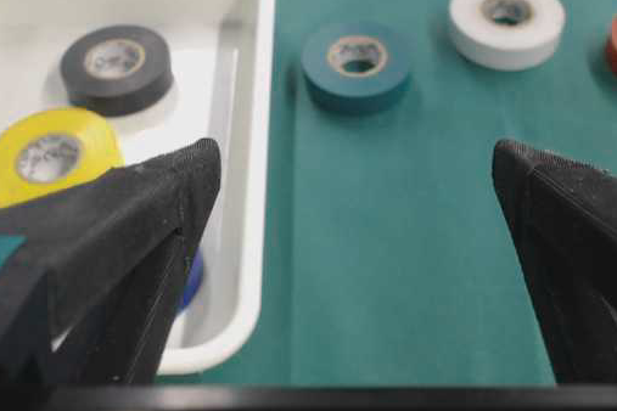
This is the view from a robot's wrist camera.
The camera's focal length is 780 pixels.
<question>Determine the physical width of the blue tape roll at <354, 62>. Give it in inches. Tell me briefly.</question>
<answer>It's about 2.6 inches across.</answer>
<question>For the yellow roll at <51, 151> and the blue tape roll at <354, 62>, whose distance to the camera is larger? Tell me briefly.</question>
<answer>The blue tape roll is farther.</answer>
